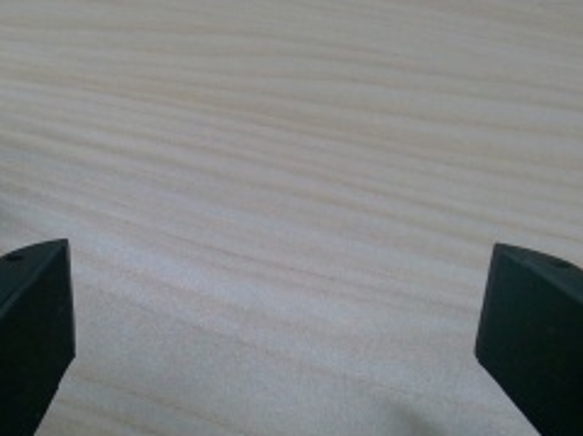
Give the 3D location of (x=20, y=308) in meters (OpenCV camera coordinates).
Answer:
(-0.037, 0.012, 0.068)

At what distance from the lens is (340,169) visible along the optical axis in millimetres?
166

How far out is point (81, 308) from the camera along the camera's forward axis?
13.2 cm

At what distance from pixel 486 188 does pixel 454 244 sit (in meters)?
0.024

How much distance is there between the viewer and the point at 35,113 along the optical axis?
0.561ft

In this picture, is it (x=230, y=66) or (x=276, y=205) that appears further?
(x=230, y=66)

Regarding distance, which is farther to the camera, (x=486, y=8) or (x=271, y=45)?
(x=486, y=8)

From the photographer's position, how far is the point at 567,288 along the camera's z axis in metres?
0.082

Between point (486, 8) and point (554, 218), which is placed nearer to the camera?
point (554, 218)

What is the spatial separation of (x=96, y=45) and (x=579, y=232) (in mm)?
174

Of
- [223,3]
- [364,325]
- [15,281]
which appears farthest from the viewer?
[223,3]

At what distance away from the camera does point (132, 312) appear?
132 millimetres

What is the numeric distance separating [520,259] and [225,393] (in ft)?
0.230

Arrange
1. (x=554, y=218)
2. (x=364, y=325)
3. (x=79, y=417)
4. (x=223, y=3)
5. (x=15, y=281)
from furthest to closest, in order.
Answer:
(x=223, y=3) → (x=554, y=218) → (x=364, y=325) → (x=79, y=417) → (x=15, y=281)

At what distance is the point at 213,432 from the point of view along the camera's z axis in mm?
118

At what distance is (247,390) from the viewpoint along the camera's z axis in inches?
4.89

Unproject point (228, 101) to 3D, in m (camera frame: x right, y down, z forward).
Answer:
(-0.022, -0.040, 0.181)

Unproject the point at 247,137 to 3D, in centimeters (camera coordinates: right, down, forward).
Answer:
(-1.5, -2.6, 17.1)

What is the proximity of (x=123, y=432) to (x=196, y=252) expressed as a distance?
5.0 centimetres

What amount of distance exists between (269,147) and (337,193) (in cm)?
2.7

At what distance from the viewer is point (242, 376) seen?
126 millimetres

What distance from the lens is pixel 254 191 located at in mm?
158

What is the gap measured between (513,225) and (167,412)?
0.355 feet
